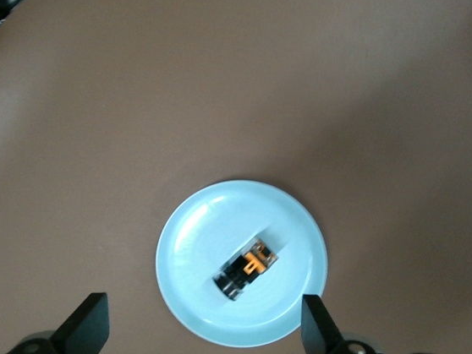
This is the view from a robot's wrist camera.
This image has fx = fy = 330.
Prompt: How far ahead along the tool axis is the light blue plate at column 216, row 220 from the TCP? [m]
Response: ~0.202m

